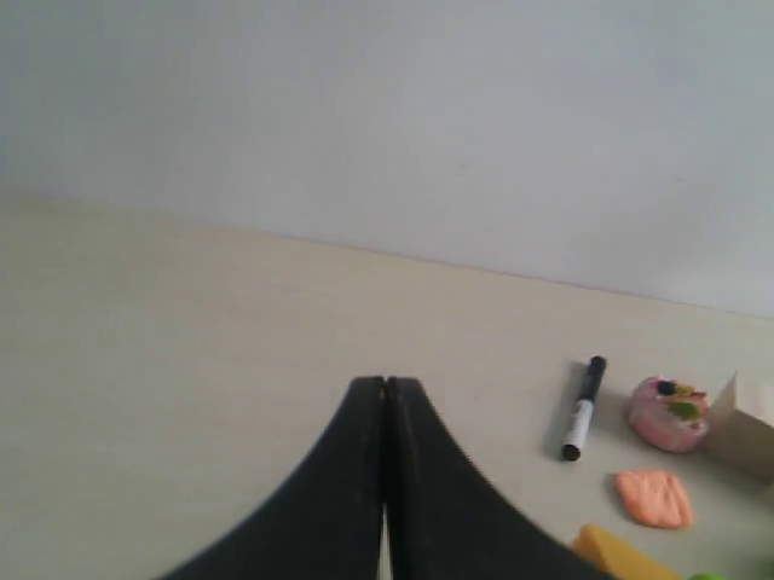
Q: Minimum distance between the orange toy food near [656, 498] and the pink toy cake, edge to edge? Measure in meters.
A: 0.03
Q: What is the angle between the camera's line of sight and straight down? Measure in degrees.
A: 54
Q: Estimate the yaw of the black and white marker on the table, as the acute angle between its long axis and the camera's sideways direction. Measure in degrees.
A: 63
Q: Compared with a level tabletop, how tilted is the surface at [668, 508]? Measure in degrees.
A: 4
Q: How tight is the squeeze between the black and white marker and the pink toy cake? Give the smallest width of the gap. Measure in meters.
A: 0.03
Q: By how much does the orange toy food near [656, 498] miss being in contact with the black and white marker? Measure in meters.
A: 0.03
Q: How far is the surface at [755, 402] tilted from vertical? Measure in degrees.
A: 89
